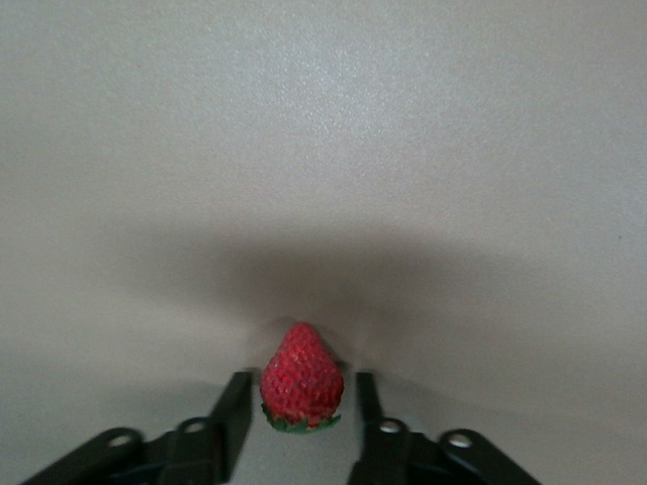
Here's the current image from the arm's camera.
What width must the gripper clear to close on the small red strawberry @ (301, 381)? 28 millimeters
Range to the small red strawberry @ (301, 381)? 131 millimeters
